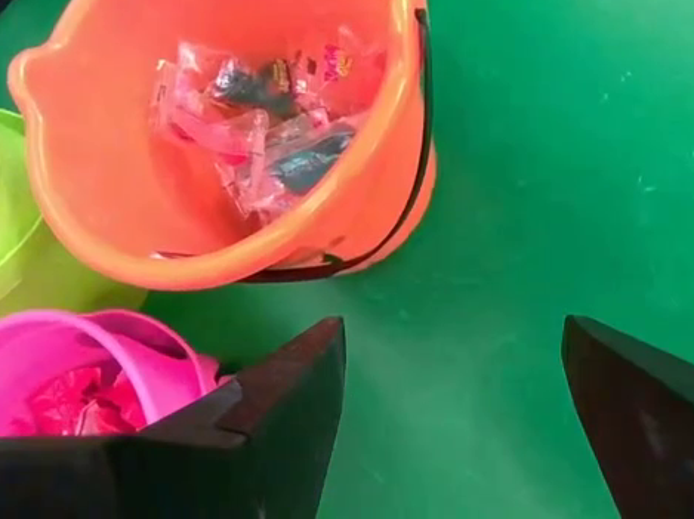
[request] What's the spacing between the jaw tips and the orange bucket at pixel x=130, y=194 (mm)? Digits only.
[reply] 188
